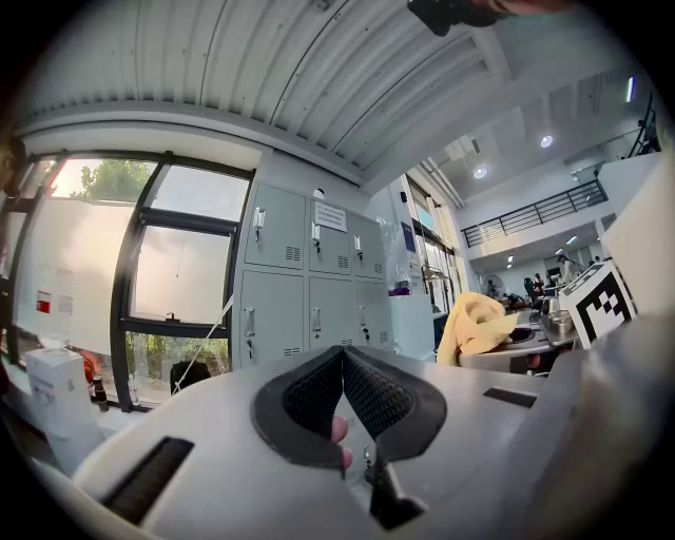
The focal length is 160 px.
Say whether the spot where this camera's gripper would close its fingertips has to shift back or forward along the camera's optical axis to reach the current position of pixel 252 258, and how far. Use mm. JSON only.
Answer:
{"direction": "forward", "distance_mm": 498}

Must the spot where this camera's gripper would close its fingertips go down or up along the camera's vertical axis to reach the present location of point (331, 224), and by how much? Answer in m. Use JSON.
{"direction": "up", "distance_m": 0.318}

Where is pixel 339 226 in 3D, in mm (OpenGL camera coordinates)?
(3, 260, -934)

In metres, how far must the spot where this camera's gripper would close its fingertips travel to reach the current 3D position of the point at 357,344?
0.79

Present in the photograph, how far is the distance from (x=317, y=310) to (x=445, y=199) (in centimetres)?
668.2

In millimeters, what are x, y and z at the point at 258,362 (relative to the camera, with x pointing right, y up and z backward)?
(-306, -357, -524)

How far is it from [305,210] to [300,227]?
114mm

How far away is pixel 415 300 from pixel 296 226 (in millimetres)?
947

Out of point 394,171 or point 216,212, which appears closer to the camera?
point 216,212

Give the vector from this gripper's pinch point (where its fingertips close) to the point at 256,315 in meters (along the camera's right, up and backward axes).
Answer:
(-0.326, -0.127, -0.458)

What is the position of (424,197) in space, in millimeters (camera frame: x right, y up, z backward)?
(2888, 2421, -4713)

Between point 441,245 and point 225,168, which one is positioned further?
point 441,245

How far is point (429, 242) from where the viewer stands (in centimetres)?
393.7

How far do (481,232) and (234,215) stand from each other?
271.53 inches

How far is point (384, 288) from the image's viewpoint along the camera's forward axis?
1.05 metres

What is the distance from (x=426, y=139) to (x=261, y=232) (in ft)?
5.57

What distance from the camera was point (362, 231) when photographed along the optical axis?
1.05m

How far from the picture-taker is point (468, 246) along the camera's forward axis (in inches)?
192.72

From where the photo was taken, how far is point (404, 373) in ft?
0.22

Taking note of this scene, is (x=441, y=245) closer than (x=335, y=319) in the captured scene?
No

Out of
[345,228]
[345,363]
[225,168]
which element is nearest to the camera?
[345,363]

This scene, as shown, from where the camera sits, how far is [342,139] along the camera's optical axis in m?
1.47

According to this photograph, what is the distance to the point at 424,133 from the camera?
1175 millimetres

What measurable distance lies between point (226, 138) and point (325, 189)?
1099 millimetres

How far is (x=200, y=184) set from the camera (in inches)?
42.63

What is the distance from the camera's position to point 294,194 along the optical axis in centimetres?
80.0

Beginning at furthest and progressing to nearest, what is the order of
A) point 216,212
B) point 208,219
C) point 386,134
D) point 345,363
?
point 386,134 → point 216,212 → point 208,219 → point 345,363
